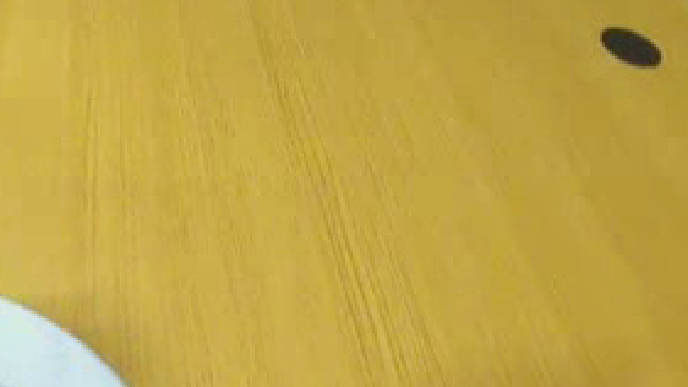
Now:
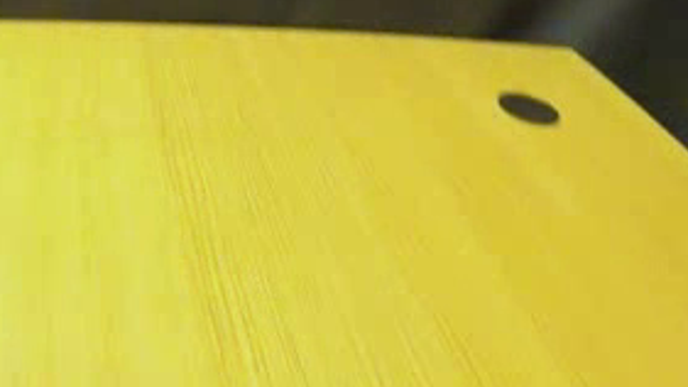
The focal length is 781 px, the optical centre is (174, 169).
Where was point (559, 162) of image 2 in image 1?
[661, 110]
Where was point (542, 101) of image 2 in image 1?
[643, 38]
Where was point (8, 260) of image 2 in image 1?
[155, 263]
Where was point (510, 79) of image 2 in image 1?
[612, 11]
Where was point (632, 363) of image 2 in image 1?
out of view
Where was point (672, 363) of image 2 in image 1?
out of view
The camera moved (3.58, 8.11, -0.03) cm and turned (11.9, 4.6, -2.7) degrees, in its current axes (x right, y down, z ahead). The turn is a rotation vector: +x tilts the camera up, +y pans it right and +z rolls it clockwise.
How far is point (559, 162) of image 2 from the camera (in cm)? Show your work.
In image 1: (661, 110)
Lens distortion: too large to triangulate
Depth by eye ~ 49.3 cm
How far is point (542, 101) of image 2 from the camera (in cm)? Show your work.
In image 1: (643, 38)
Lens distortion: too large to triangulate
Depth by eye ~ 57.0 cm
